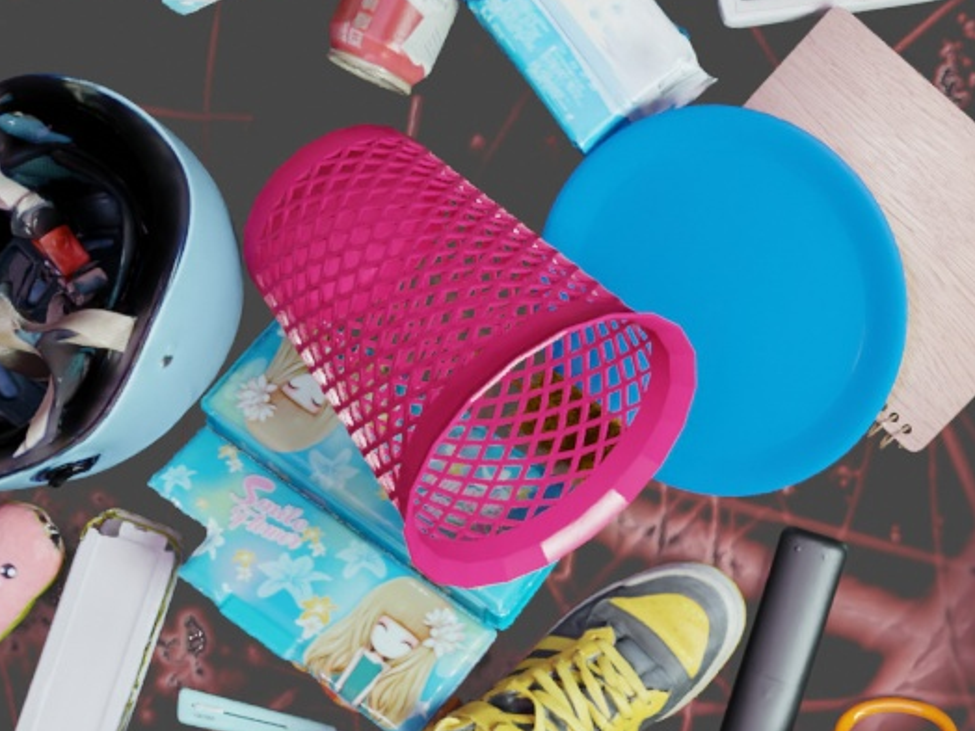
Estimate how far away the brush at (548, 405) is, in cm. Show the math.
Edge pixels: (489, 385), (609, 455)
Real size across the view ≈ 8.3 cm
Size in pixels = √((609 - 489)² + (455 - 385)²) = 139 px
Focal length ≈ 1710 px
Depth = focal length × real size / size in pixels = 1710 × 8.3 / 139 = 102.1 cm
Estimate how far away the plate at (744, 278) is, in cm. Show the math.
Edge pixels: (658, 113), (825, 469)
Real size across the view ≈ 22.6 cm
Size in pixels = √((825 - 658)² + (469 - 113)²) = 393 px
Depth = focal length × real size / size in pixels = 1710 × 22.6 / 393 = 98.3 cm
